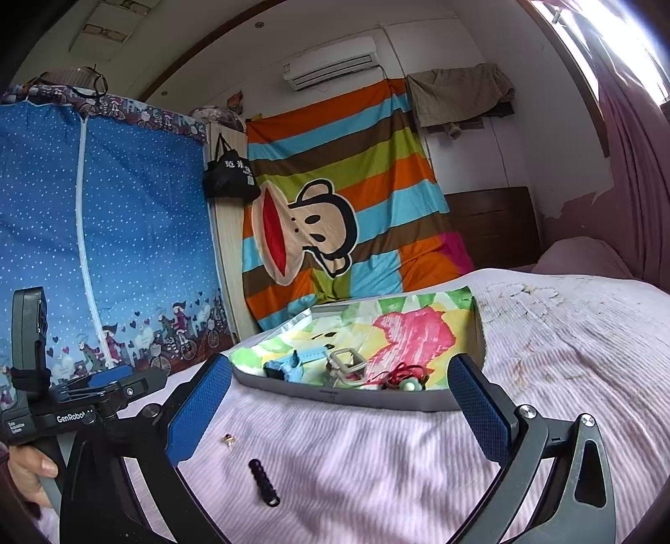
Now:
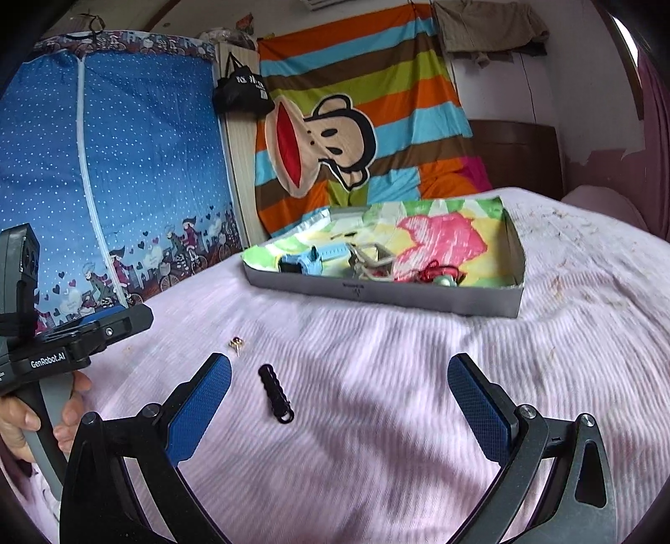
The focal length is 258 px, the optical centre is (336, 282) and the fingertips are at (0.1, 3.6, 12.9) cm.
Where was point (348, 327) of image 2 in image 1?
[324, 429]
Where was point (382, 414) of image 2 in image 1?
[349, 501]
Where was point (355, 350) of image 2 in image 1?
[329, 450]
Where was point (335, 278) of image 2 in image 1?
[313, 386]
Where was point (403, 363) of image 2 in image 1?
[370, 459]
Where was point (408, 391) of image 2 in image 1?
[372, 483]
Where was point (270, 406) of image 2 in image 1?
[259, 493]
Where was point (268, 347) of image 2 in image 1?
[256, 445]
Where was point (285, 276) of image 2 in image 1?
[270, 380]
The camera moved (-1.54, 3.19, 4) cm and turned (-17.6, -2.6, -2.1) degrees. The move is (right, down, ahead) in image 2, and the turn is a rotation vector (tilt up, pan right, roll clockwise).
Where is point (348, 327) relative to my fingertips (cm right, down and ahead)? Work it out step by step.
Same point in image 1: (324, 429)
Lens distortion: too large to triangulate
Estimated depth ≈ 21.9 cm
Right of the camera = (x − centre x) × depth / focal length = (348 − 336) × 21.9 / 258 = 1.0 cm
Down from the camera = (y − centre y) × depth / focal length = (327 − 282) × 21.9 / 258 = 3.8 cm
Offset = (right, down, depth) − fingertips = (1.0, 3.8, 21.9) − (0.1, 3.6, 12.9) = (0.9, 0.2, 9.0) cm
If I closed now, would that point be between the fingertips? no
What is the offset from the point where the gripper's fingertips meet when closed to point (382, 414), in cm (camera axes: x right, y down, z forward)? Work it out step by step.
Same point in image 1: (349, 501)
Lens distortion: too large to triangulate
Estimated depth ≈ 14.1 cm
Right of the camera ≈ 2.8 cm
Down from the camera ≈ 8.0 cm
Offset = (right, down, depth) − fingertips = (2.8, 8.0, 14.1) − (0.1, 3.6, 12.9) = (2.7, 4.4, 1.2) cm
If I closed now, would that point be between the fingertips? no
